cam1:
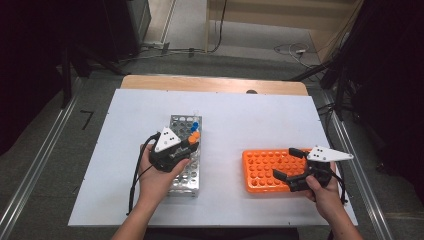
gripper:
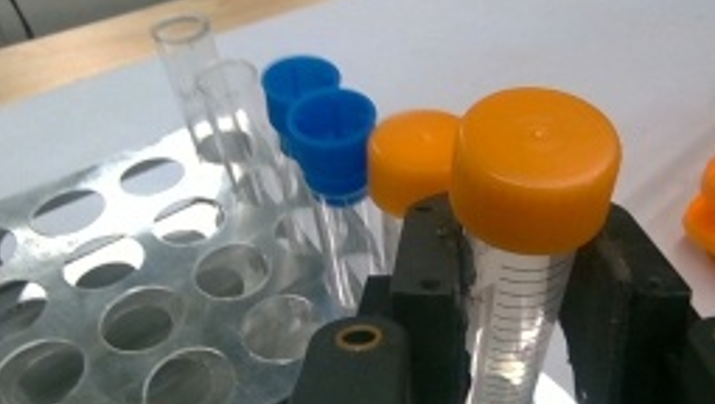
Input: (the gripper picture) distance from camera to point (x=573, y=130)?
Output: Approx. 8.0 centimetres
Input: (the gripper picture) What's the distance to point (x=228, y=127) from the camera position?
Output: Approx. 18.5 centimetres
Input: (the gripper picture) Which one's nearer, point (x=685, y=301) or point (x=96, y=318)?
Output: Point (x=685, y=301)
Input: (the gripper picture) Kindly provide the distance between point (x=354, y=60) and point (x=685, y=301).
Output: Approx. 32.7 centimetres
